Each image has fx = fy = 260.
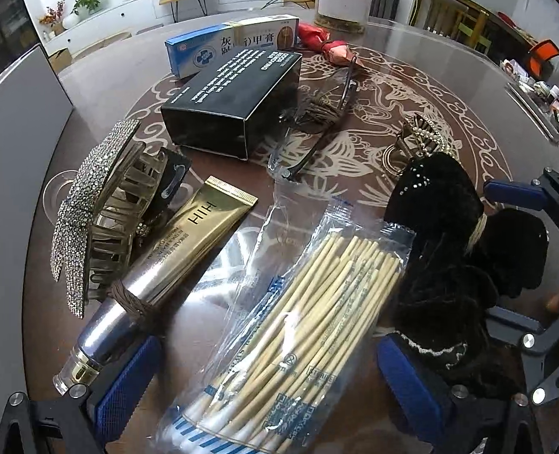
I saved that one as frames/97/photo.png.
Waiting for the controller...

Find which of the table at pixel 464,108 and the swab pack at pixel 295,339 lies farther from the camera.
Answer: the table
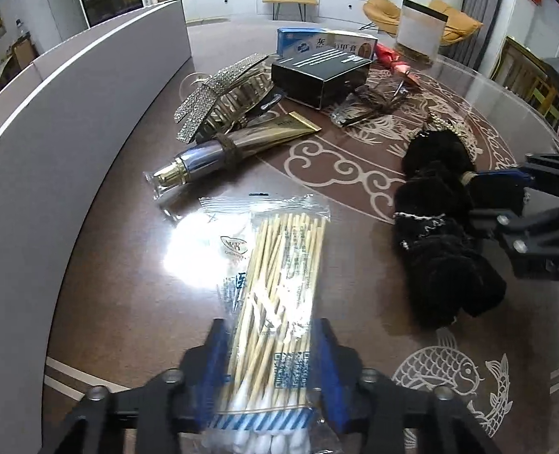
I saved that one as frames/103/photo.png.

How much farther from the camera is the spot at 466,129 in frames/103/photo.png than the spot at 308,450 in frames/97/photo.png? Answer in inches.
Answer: 6.2 in
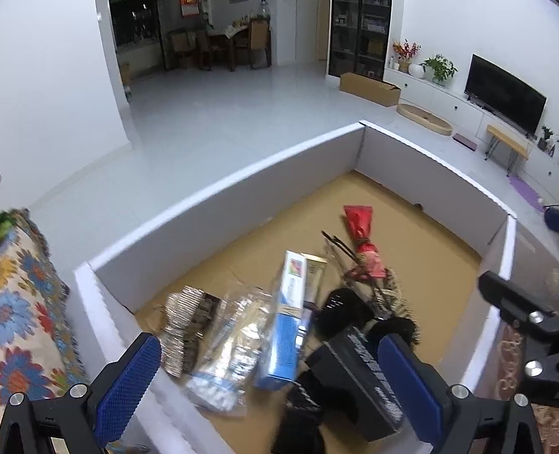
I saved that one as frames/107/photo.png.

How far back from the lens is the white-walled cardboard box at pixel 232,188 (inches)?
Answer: 11.4 in
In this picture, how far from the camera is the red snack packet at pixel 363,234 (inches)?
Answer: 12.7 in
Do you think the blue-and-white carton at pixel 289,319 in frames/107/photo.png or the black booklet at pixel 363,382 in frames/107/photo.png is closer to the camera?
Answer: the black booklet
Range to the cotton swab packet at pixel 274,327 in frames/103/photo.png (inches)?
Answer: 4.3 in
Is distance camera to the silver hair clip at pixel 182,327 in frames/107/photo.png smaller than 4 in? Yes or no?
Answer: no
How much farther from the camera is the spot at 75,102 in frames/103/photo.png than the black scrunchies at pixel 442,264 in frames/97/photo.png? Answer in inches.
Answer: 1.3 in
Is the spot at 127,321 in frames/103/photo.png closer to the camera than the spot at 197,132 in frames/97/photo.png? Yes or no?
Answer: yes
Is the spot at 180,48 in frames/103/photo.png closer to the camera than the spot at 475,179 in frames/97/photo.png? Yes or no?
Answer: no
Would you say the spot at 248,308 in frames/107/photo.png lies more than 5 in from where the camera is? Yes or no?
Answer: yes
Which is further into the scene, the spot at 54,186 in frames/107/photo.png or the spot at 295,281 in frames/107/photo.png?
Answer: the spot at 54,186 in frames/107/photo.png
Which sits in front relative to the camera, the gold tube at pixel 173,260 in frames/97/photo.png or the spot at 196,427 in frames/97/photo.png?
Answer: the spot at 196,427 in frames/97/photo.png
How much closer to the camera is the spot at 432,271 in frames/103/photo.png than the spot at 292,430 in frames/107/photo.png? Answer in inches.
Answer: 2.1 in
